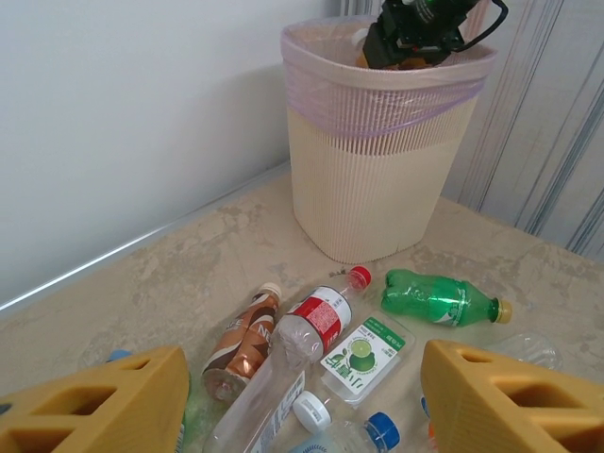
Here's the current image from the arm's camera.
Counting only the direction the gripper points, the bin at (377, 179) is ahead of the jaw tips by 376 mm.
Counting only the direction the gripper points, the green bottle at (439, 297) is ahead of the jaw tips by 308 mm.
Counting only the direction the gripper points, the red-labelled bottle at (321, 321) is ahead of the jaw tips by 255 mm.
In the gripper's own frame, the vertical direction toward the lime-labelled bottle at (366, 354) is down.
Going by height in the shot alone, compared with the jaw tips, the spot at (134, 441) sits lower.
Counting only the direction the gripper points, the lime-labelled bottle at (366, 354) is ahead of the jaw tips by 237 mm.
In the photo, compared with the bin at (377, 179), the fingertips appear lower.
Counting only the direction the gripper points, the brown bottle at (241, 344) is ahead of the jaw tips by 227 mm.
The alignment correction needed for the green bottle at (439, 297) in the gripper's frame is 175 mm to the right and 215 mm down.
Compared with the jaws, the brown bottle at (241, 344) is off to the left.
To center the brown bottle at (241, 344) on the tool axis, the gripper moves 64 mm to the left and 217 mm down.
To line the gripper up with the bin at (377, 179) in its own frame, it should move 97 mm to the right and 83 mm down.
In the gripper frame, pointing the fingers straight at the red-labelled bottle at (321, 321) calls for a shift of 23 mm to the right and 208 mm down.
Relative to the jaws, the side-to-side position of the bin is 97 mm to the right.
